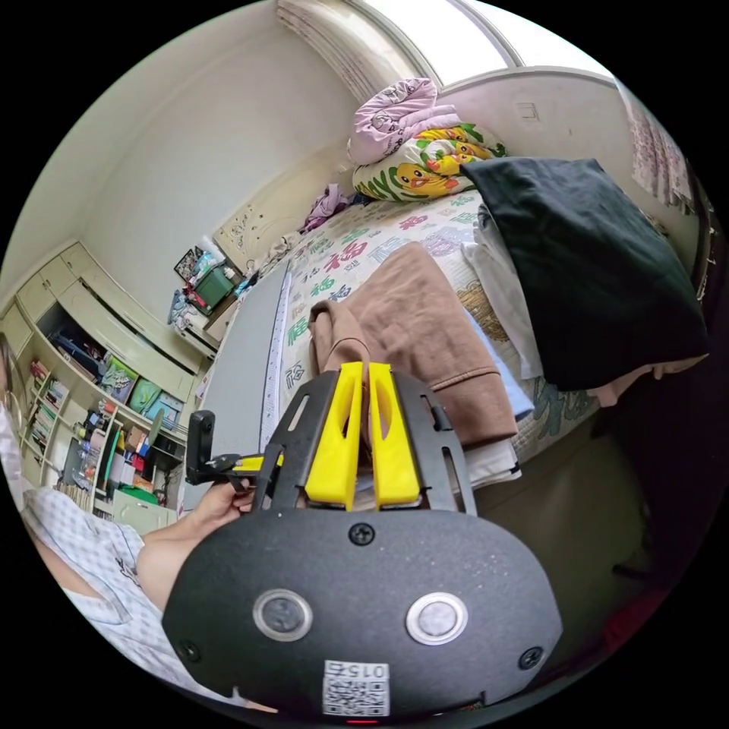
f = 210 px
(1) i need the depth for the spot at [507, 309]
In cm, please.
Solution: 27.0 centimeters from the camera.
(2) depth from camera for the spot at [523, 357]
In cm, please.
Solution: About 23.5 centimeters from the camera.
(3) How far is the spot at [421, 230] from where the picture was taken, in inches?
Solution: Approximately 22.3 inches.
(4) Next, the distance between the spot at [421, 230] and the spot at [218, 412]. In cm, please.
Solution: I get 88.2 centimeters.
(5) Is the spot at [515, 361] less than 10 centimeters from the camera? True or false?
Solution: False.
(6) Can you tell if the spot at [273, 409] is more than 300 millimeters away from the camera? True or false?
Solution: True.
